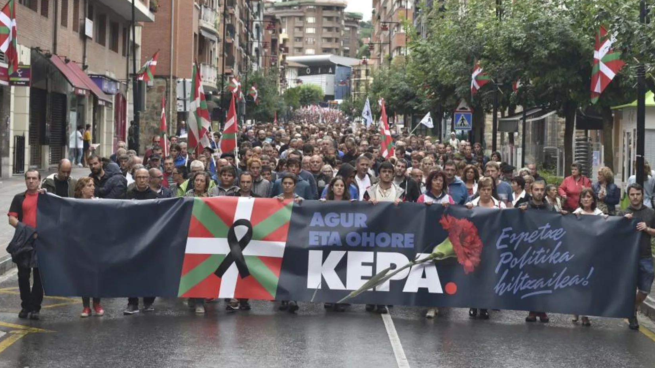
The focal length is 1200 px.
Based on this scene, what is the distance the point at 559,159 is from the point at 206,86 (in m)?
33.6

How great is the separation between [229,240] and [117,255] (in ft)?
4.07

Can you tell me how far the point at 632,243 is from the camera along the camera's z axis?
43.4 ft

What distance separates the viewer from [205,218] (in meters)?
13.4

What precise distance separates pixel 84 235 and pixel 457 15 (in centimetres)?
3400

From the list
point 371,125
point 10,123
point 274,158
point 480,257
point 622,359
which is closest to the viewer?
point 622,359

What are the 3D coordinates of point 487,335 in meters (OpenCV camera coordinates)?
(1.61, 1.53, 12.15)

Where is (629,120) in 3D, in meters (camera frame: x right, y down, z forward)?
(7.06, -1.49, 28.21)

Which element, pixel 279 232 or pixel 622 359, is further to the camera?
pixel 279 232

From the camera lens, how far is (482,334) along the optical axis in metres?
12.2

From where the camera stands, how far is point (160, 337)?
37.5ft

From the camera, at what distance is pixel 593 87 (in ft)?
69.7

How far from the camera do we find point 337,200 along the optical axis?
45.0ft

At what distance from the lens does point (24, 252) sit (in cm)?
1264

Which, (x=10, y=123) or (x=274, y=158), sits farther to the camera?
(x=10, y=123)

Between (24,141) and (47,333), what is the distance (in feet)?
78.2

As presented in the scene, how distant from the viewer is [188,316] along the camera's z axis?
42.5 feet

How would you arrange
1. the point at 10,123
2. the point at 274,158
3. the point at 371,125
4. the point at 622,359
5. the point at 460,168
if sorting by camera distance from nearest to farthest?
the point at 622,359, the point at 460,168, the point at 274,158, the point at 10,123, the point at 371,125

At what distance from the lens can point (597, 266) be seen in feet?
43.4

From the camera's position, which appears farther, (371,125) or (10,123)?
(371,125)

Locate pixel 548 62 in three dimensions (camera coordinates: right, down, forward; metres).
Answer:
(5.15, -2.84, 28.09)

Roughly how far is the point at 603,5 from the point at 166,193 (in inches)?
405

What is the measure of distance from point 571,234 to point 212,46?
65.1m
